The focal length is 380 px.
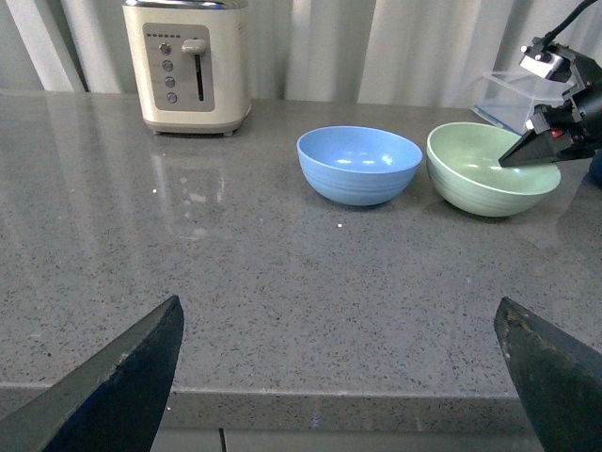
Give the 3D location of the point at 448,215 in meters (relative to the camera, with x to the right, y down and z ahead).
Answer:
(0.161, -0.018, 0.408)

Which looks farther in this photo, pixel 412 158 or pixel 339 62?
pixel 339 62

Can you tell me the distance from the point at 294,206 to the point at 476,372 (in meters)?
0.24

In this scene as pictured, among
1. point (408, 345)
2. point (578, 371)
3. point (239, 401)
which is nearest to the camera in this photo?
point (578, 371)

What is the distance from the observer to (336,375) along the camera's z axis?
232mm

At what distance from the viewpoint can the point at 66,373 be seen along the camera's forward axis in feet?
0.74

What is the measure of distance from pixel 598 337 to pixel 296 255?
23.4 cm

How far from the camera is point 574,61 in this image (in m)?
0.37

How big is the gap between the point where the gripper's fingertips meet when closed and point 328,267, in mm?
219

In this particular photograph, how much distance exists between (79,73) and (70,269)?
669 millimetres

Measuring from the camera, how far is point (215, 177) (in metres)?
0.46

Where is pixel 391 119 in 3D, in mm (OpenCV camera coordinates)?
(171, -212, 706)

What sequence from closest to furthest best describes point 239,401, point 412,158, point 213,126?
point 239,401 < point 412,158 < point 213,126

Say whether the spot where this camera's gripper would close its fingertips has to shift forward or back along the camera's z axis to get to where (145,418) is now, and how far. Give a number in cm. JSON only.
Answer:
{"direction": "back", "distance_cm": 2.1}

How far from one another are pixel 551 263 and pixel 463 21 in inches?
22.50

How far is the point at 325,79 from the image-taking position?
0.77m

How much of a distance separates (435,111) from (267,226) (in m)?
0.56

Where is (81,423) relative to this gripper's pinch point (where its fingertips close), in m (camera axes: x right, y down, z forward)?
(-0.045, 0.010, -0.041)

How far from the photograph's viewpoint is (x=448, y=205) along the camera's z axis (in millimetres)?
424

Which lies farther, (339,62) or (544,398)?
(339,62)

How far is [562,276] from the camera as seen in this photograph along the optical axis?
32.7cm

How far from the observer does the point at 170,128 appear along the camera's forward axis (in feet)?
1.81

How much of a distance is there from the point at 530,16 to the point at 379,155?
20.68 inches

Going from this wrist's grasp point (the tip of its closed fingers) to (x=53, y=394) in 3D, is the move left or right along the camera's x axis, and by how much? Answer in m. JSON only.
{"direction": "left", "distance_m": 0.052}

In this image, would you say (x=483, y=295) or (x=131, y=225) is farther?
(x=131, y=225)

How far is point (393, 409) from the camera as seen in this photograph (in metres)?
0.23

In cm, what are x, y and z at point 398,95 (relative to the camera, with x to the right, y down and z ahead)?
(20.9, -29.2, 80.3)
